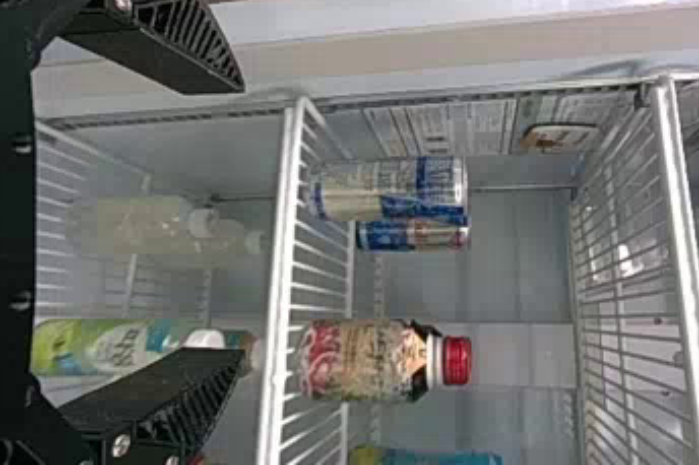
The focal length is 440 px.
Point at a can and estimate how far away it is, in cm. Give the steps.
Location: (393, 187)
Edge pixels: (309, 190), (468, 190)
Apparent size = 468 - 309 = 159 px
Physical size ≈ 13.0 cm
Depth = focal length × physical size / apparent size = 440 × 13.0 / 159 = 36.0 cm
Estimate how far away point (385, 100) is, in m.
0.389
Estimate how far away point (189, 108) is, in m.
0.407
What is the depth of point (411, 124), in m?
0.438
